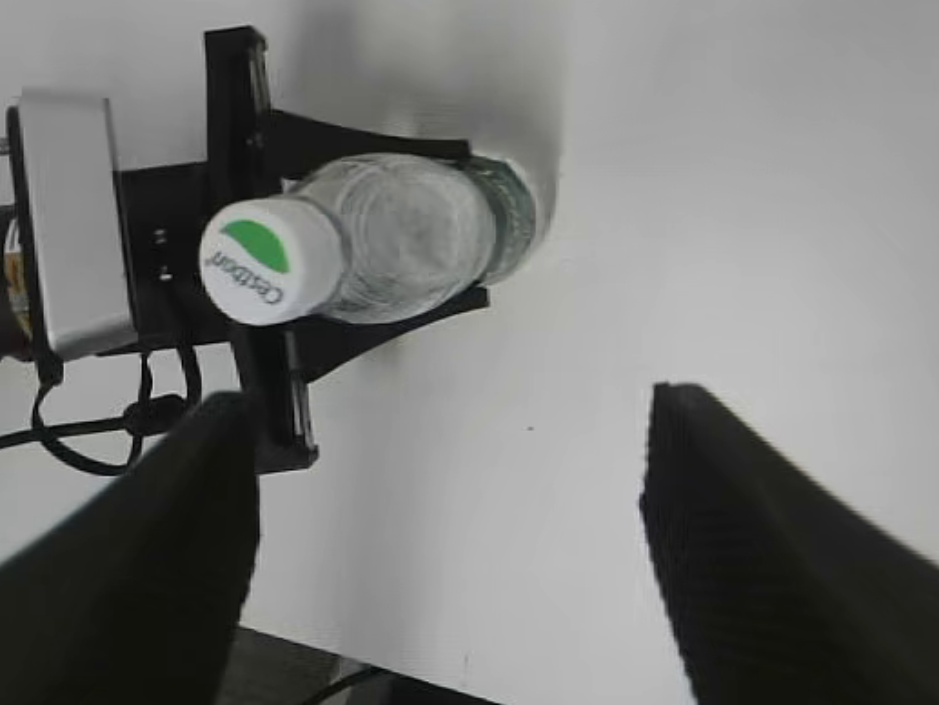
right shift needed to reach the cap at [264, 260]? no
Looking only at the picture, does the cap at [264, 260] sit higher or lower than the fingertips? higher
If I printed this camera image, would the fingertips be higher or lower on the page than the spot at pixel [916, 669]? higher
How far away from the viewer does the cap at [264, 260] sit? 217 mm
